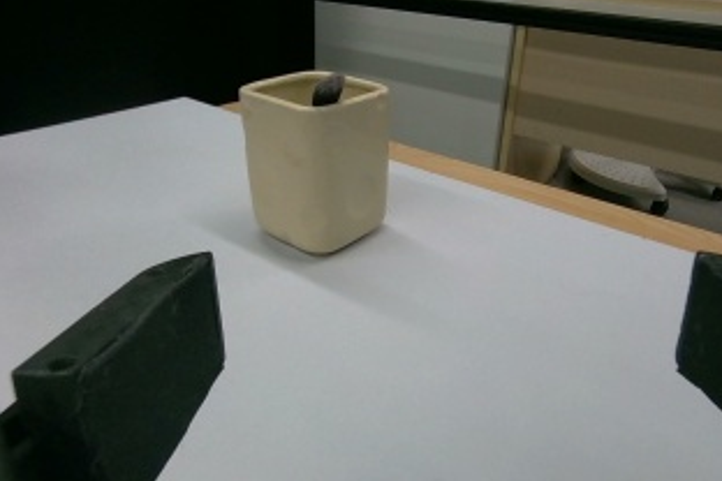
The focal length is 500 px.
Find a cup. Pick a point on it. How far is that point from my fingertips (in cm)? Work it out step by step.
Where the fingertips would meet: pixel (446, 269), depth ≈ 11.2 cm
Cup: pixel (315, 149), depth ≈ 30.4 cm
Forward = object depth − fingertip depth = 30.4 − 11.2 = 19.2 cm
Right of the fingertips ≈ -6.3 cm
Down from the fingertips ≈ -6.2 cm
Straight-line distance = √(forward² + right² + down²) = √(19.2² + (-6.3)² + (-6.2)²) = 21.1 cm
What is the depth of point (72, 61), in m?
1.12
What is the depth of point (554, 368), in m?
0.27
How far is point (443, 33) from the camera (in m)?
1.51
